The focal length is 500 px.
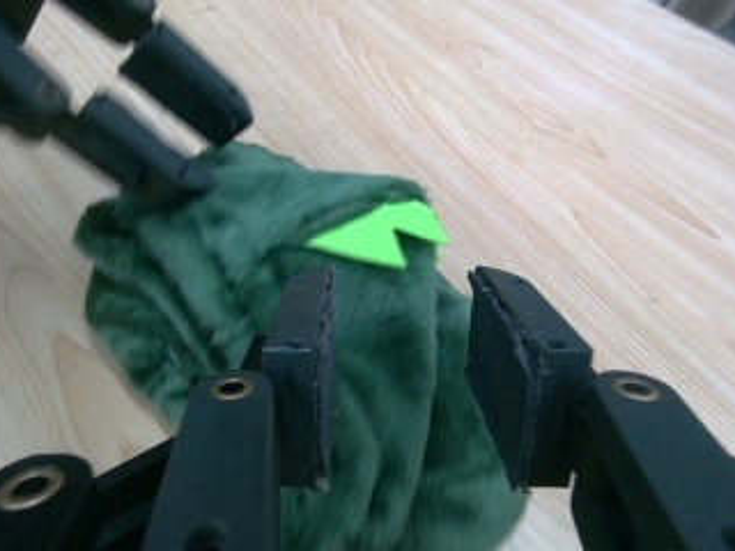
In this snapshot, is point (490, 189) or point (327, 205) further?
point (490, 189)

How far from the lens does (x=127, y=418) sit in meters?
0.18

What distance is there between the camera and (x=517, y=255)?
0.786ft

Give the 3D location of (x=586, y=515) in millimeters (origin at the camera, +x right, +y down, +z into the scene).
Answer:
(29, 32, 66)

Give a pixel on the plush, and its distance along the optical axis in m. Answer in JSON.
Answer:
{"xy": [210, 265], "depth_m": 0.146}

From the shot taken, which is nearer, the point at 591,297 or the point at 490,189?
the point at 591,297

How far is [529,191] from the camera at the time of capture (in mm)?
265

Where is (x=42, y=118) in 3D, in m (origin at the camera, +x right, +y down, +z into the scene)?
(-0.086, -0.042, 0.130)

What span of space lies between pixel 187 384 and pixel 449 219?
14.4cm

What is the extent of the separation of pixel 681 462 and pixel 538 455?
0.02 m

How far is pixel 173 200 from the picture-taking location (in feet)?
0.52

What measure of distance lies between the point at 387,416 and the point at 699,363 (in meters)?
0.16

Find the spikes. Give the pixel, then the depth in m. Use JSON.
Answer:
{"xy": [382, 235], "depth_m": 0.126}

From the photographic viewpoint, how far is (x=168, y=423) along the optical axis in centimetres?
18.2

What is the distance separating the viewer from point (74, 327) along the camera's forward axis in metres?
0.20

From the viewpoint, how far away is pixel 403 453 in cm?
13.7

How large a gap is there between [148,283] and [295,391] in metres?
0.11

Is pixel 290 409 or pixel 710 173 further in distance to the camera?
pixel 710 173

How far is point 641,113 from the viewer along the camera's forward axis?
12.31 inches
